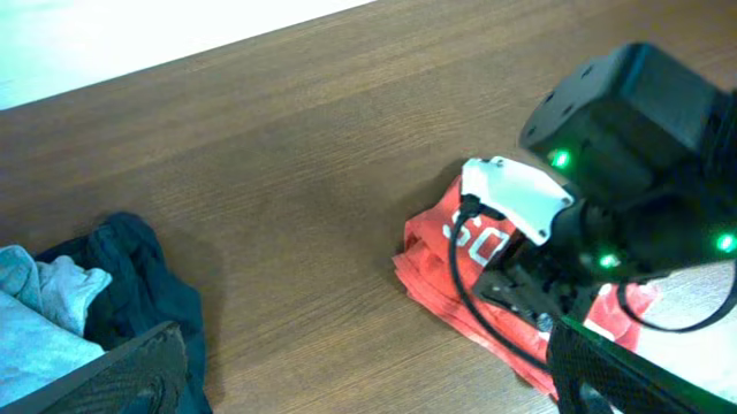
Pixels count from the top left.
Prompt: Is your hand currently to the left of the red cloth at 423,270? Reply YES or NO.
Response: YES

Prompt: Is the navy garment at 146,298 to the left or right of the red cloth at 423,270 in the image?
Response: left

